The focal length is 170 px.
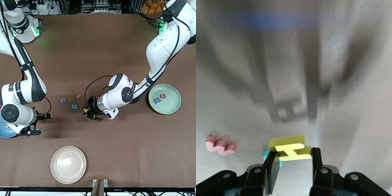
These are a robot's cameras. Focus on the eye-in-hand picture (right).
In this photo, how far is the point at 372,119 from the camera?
0.531 feet

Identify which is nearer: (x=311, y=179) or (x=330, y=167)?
(x=330, y=167)

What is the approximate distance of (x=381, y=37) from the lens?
104 millimetres

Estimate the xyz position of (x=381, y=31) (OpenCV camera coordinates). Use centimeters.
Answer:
(5.4, -4.1, 10.1)

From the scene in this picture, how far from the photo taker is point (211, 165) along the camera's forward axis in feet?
0.91

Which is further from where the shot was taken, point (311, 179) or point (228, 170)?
point (311, 179)

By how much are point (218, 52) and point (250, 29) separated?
0.03m

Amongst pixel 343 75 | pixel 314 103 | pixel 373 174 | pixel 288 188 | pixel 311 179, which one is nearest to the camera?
pixel 343 75

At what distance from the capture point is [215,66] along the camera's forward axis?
136 millimetres

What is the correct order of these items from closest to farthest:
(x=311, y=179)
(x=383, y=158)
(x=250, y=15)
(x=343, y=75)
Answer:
1. (x=250, y=15)
2. (x=343, y=75)
3. (x=383, y=158)
4. (x=311, y=179)

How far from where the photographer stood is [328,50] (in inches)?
4.54

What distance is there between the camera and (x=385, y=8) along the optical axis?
9.2cm

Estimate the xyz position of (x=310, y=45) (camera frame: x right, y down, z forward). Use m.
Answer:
(0.011, -0.035, 0.114)

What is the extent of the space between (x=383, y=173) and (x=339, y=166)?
0.225 feet

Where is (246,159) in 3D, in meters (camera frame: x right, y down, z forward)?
(-0.068, 0.089, 0.251)

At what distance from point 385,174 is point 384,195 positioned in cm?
19.4

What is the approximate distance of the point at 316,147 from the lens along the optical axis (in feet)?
0.68

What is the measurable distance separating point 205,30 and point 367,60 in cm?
11.1

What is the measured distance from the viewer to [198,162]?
27.4 centimetres

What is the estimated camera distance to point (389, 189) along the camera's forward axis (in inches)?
11.44

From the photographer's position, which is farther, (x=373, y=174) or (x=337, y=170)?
(x=373, y=174)

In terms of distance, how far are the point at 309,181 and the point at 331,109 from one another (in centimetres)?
19.1

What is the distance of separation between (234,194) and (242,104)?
0.08 m
